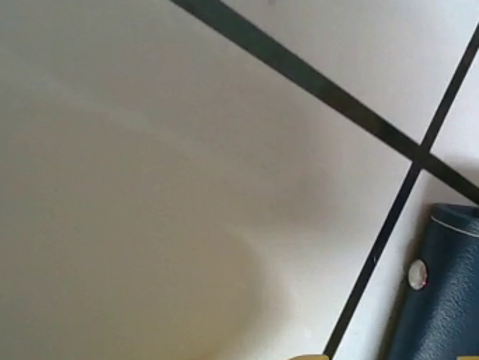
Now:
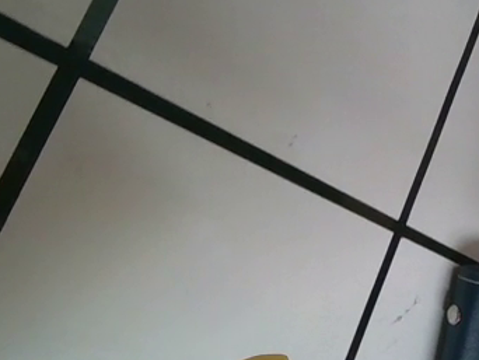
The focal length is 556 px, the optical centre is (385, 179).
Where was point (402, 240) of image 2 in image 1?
[422, 171]
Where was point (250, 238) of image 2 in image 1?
[200, 152]
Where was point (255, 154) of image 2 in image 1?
[215, 12]
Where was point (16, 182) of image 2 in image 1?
out of view
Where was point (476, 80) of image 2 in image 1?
out of view
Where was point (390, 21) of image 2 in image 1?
out of view
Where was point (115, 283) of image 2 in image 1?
out of view
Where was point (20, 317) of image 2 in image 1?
out of view
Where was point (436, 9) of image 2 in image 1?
out of view
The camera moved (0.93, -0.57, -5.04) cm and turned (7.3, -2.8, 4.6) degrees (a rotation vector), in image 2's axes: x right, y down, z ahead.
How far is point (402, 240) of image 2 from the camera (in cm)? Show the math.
Match in image 1: (422, 171)
Lens distortion: small
With the camera's turn undone = (422, 171) rotated by (-7.3, 2.8, -4.6) degrees = (452, 238)
Disparity in x = 452 - 402 = 50 px
Pixels from centre = 452 - 385 = 67 px
Depth = (focal length × move right - pixels from centre × move ahead) / disparity = (556 × 0.93 - 67 × (-5.04)) / 50 = (517.08 - (-337.68)) / 50 = 854.76 / 50 = 17.1 cm
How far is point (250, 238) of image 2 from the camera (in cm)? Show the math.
Match in image 1: (200, 152)
Lens distortion: small
With the camera's turn undone = (200, 152) rotated by (-7.3, 2.8, -4.6) degrees = (230, 236)
Disparity in x = 230 - 250 = -20 px
Pixels from centre = 230 - 385 = -155 px
Depth = (focal length × move right - pixels from centre × move ahead) / disparity = (556 × 0.93 - (-155) × (-5.04)) / (-20) = (517.08 - 781.2) / (-20) = -264.12 / (-20) = 13.2 cm
